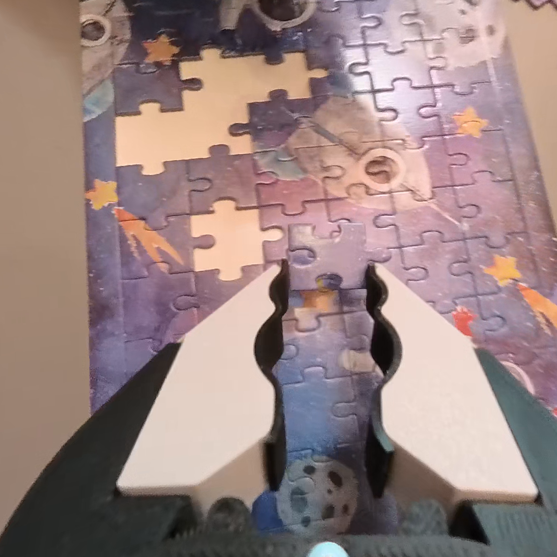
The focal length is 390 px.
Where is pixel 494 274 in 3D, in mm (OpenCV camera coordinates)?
(101, -1, 165)

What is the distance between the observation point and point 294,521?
148 millimetres

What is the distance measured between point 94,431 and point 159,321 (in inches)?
3.92

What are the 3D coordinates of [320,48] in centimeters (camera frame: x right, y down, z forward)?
(2.4, -11.5, 20.2)

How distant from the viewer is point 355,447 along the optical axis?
153 millimetres

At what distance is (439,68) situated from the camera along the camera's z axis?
0.194 metres

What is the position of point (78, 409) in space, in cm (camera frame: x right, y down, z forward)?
(-7.9, 5.5, 16.7)

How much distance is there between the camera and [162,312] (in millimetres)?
174

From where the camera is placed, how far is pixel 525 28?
0.197 metres

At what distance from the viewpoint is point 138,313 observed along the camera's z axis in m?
0.175

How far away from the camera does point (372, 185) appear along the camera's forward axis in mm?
181

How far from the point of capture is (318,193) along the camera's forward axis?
0.598ft

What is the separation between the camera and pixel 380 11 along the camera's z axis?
0.204m
